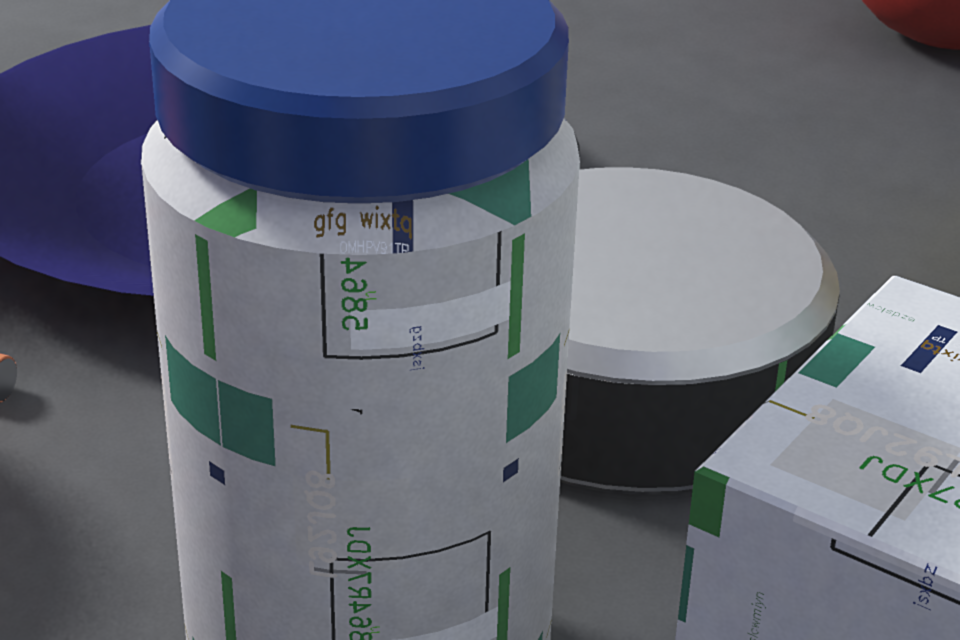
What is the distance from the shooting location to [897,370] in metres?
0.244

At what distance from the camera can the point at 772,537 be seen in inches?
8.71

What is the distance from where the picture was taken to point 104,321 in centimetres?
39.6

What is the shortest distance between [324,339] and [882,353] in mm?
83

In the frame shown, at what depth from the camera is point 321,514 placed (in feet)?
0.788

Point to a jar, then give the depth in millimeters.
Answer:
(363,312), 222 millimeters

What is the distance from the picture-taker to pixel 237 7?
0.233 meters

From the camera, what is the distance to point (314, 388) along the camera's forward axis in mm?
229

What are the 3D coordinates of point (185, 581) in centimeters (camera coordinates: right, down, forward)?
(-4.7, 4.2, 27.1)

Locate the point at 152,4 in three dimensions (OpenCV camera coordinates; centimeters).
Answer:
(-10.8, -10.4, 55.8)

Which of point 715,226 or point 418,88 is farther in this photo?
point 715,226

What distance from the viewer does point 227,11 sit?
0.232 metres

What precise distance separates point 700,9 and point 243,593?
360mm

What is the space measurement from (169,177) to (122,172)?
0.747ft

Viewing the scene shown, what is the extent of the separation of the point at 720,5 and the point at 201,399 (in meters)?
0.369

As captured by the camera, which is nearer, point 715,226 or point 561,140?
point 561,140

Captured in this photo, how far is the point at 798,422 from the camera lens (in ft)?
0.764

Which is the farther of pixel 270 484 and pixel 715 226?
pixel 715 226
